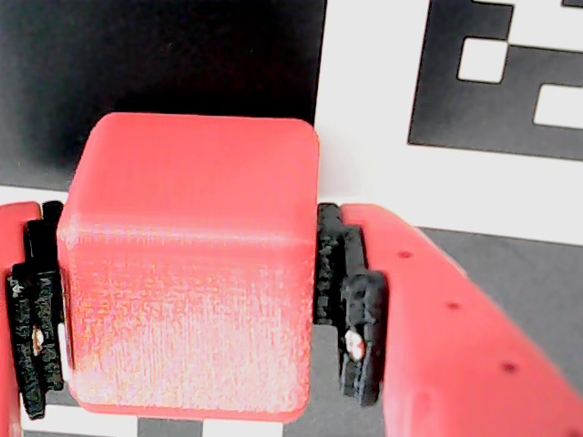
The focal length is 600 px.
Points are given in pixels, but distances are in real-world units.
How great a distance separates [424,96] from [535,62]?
1.1 centimetres

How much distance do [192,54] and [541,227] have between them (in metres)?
0.04

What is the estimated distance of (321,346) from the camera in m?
0.07

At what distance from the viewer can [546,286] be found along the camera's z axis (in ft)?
0.21

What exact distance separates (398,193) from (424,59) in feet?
0.04

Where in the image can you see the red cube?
(186, 272)

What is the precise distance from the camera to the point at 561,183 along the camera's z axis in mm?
59

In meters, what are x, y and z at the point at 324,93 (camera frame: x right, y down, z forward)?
(0.001, -0.011, 0.056)

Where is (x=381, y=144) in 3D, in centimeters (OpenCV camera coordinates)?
(0.7, -0.7, 5.8)

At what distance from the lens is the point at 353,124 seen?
57mm

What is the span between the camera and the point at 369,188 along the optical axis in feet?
0.20

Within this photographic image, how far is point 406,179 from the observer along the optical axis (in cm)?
6.0

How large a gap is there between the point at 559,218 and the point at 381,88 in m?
0.02

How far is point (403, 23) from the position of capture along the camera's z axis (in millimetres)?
53

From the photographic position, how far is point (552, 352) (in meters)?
0.07
